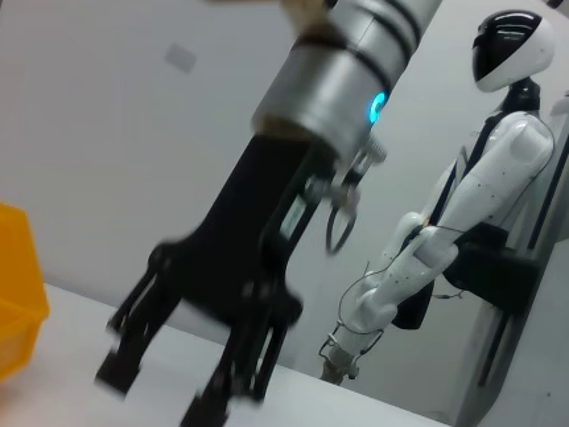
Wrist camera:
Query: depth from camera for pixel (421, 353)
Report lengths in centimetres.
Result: 256.3 cm
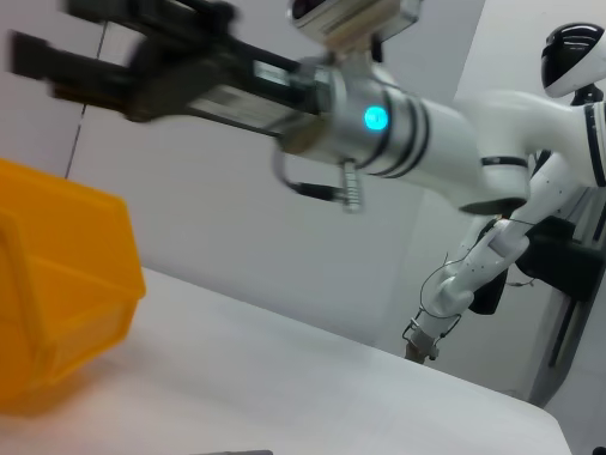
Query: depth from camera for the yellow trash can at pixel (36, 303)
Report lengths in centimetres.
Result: 40.1 cm
